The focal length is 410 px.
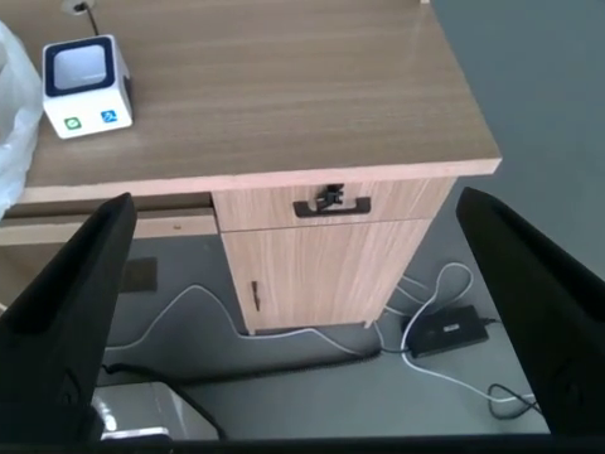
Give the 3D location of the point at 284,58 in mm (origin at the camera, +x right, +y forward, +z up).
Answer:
(-30, 646, 267)

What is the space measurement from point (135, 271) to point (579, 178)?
1.510 m

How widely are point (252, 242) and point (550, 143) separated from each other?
1.417 metres

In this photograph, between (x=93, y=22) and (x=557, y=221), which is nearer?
(x=93, y=22)

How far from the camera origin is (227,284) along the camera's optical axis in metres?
1.158

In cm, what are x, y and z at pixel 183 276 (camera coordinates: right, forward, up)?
(-34.4, 115.6, -14.4)

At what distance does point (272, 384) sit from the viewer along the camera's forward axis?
1.018 m

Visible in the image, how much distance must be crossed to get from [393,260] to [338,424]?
1.588 feet

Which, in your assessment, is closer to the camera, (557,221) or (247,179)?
(247,179)

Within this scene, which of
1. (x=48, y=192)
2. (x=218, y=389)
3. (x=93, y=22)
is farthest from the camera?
(x=218, y=389)

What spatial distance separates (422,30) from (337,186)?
34.1cm

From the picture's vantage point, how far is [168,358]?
3.384ft

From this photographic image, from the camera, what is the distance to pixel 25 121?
0.479 meters

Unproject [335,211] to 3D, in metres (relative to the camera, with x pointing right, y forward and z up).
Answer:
(0.046, 0.587, 0.023)

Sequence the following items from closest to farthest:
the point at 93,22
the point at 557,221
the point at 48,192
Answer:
the point at 48,192
the point at 93,22
the point at 557,221

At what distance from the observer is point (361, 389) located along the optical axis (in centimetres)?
103.2

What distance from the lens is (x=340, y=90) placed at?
612 millimetres

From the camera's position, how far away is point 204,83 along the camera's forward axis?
1.987 ft

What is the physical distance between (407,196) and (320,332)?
0.605 metres

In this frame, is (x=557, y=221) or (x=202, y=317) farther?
(x=557, y=221)

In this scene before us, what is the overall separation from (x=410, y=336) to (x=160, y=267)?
28.45 inches

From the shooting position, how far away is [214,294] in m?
1.133

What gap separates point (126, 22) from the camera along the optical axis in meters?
0.669
